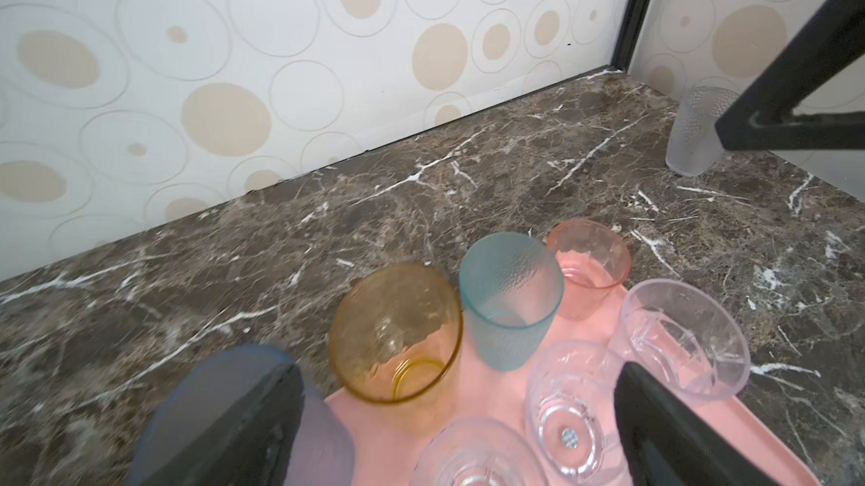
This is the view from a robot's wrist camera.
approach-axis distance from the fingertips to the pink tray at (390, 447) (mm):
100
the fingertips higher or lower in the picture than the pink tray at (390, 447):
higher
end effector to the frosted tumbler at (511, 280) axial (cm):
13.7
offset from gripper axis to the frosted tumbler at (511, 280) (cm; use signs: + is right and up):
(4.4, -8.0)
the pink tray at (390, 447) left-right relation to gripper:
left
